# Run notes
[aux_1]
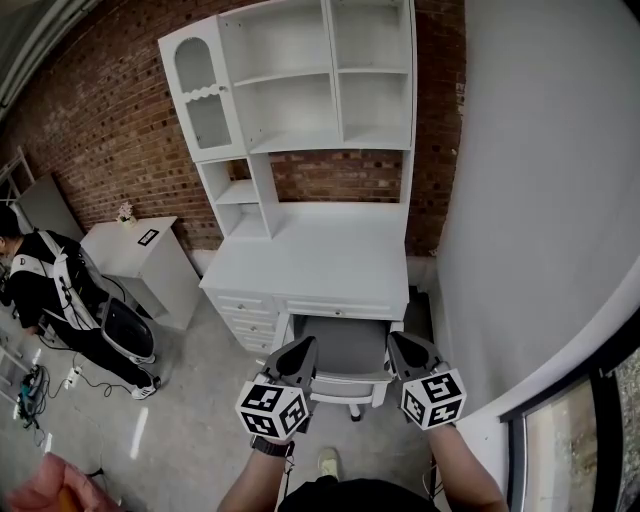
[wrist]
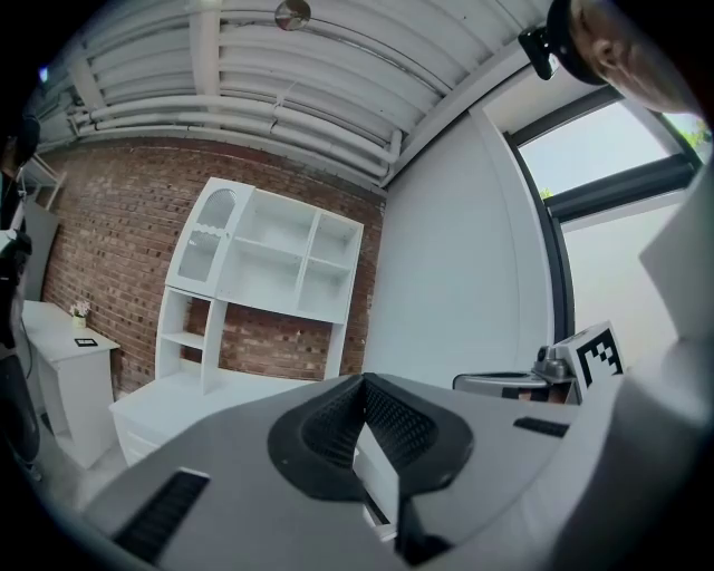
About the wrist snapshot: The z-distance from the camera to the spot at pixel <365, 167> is 1187 mm.
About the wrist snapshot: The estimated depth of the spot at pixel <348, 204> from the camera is 1389 mm.
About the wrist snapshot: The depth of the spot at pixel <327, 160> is 1169 mm.
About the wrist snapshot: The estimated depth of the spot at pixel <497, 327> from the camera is 474 mm.
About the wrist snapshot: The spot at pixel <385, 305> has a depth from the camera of 1165 mm.
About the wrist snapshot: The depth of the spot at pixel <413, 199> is 1133 mm.
